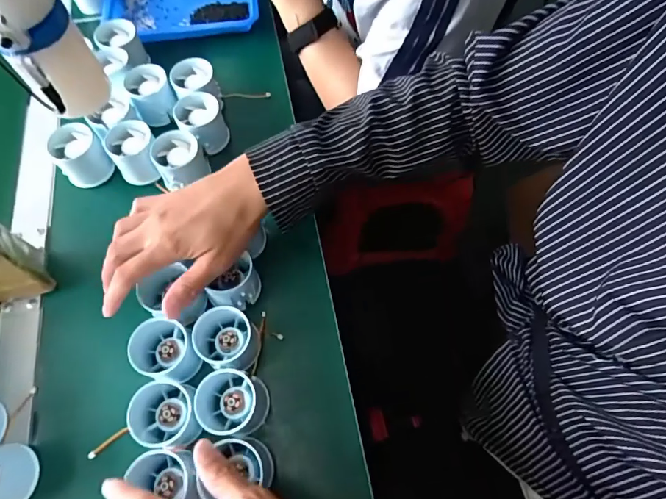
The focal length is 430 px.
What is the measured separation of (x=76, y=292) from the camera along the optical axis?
1.495 ft

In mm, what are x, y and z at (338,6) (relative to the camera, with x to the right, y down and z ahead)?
(7, -324, 562)

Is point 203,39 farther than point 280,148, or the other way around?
point 203,39

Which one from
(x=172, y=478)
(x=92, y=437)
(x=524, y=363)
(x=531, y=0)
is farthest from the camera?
(x=531, y=0)

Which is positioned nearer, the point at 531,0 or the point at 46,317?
the point at 46,317

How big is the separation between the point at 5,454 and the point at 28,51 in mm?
343

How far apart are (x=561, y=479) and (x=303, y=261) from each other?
0.354m

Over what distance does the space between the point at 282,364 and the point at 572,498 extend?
33.4 centimetres

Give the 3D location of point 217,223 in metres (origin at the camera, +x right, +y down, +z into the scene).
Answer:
(-0.100, -0.022, 0.368)

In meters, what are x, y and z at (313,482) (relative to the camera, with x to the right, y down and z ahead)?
(-0.018, 0.214, 0.398)

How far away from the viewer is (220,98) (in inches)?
21.37

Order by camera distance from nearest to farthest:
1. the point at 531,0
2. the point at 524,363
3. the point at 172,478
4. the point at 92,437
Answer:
1. the point at 172,478
2. the point at 92,437
3. the point at 524,363
4. the point at 531,0

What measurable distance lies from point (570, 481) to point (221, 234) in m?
0.430

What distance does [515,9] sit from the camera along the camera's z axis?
1.821ft

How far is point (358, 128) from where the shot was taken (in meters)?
0.386

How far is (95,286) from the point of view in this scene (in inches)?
18.64

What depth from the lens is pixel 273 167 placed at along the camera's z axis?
0.377 metres

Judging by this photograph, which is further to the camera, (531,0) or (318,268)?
(531,0)

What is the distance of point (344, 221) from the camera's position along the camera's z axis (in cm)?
103.5

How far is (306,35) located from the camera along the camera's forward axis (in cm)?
50.9

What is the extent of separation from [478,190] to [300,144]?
74.8cm

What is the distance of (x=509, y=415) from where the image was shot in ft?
1.652

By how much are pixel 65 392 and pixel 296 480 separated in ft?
0.791
